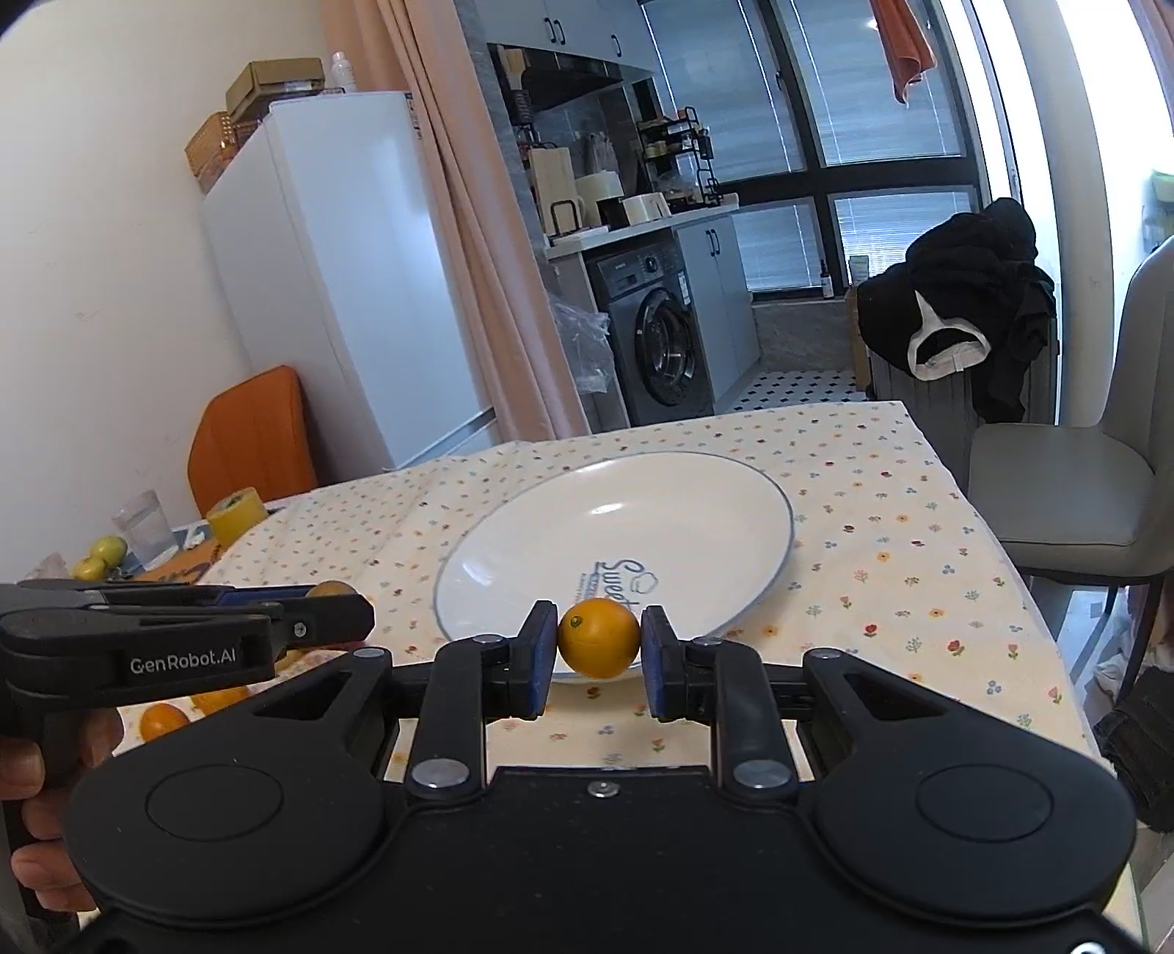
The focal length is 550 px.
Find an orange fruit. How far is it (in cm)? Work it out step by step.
Position in the image: (599, 637)
Endpoints: (580, 673), (617, 602)
Size in the image = √((617 - 580)² + (673 - 602)²) = 80 px
Real size ≈ 2.0 cm
Depth = focal length · real size / size in the image = 550 · 2.0 / 80 = 13.8 cm
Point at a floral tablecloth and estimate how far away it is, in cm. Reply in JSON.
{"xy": [918, 558], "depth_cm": 26.8}
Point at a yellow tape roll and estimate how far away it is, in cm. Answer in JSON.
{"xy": [237, 514], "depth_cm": 56.1}
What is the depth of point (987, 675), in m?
0.186
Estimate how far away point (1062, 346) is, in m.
0.838
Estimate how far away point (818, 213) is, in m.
2.282
